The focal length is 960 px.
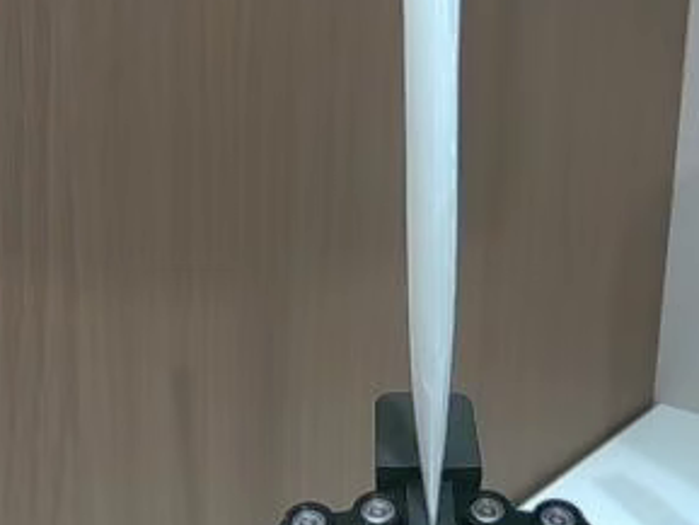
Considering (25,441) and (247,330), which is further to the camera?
(247,330)

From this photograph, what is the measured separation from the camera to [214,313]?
37.0cm

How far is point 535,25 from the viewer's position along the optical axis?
526mm

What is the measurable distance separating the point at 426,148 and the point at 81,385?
21.3 cm

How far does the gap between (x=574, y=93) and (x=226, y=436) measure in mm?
319

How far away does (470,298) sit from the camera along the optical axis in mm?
526

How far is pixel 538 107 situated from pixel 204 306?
0.870ft

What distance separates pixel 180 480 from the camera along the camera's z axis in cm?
37.2

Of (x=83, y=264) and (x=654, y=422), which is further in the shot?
(x=654, y=422)

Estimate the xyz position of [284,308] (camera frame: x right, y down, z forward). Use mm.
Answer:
(-27, 19, 402)

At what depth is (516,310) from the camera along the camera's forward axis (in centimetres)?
57.6

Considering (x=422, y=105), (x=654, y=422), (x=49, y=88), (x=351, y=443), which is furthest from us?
(x=654, y=422)

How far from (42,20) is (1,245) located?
0.228 ft

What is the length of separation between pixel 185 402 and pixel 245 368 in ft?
0.11

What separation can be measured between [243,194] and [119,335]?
0.238ft

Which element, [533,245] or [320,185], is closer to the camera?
[320,185]

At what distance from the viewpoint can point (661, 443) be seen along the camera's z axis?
75.9cm

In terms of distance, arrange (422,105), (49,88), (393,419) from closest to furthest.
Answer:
(422,105)
(393,419)
(49,88)

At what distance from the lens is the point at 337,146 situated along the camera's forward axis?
0.41 metres

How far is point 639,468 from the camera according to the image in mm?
714

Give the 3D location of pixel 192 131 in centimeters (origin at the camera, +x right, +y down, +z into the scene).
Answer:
(-5.6, -4.7, 34.4)

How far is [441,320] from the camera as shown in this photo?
0.16 meters

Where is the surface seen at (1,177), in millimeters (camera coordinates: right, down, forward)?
(-104, -26, 288)
